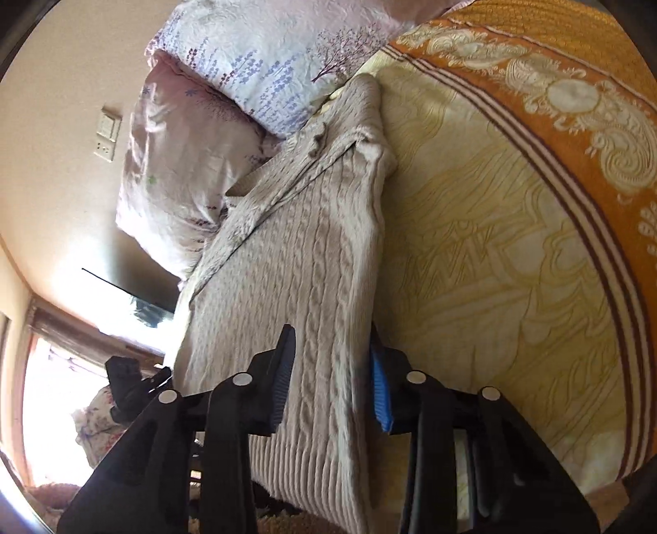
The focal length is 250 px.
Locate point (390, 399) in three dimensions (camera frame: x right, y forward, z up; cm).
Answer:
(1.9, 6.8, -4.0)

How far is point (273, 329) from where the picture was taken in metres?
0.19

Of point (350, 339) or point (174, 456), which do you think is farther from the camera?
point (350, 339)

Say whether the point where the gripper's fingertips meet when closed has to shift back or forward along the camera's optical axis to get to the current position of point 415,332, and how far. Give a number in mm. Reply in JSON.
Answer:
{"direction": "back", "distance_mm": 22}

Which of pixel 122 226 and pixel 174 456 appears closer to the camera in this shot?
pixel 174 456

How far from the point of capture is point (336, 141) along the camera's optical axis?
212 millimetres

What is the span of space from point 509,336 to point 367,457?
7.9 centimetres

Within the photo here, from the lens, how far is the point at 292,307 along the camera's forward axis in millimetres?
178

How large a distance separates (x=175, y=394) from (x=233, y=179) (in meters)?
0.48

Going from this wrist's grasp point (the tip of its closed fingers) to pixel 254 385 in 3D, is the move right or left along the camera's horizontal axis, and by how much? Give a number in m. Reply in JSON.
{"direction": "left", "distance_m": 0.025}

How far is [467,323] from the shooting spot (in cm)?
8.9

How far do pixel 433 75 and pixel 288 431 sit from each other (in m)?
0.31

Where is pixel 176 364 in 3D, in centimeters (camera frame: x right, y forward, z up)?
(-29.2, 39.9, -18.8)

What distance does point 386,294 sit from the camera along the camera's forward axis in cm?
13.1

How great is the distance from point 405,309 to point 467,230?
4.8 cm

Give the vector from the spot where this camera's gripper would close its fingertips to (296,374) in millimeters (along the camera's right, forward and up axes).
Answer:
(-21, 16, -29)

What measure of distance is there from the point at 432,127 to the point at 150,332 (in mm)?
2687

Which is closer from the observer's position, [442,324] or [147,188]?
[442,324]

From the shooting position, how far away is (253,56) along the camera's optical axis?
0.927 feet

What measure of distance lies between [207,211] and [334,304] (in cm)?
48.5

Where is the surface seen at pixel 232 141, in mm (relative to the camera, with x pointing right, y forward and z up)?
(-185, 424, 243)

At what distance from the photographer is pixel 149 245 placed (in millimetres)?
613

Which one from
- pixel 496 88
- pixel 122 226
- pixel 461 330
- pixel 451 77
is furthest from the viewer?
pixel 122 226

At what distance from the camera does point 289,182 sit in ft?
0.84

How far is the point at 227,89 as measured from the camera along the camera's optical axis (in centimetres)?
35.3

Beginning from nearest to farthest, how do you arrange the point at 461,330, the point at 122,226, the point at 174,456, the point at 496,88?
the point at 174,456 → the point at 461,330 → the point at 496,88 → the point at 122,226

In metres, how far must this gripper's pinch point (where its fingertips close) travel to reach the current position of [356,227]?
0.07
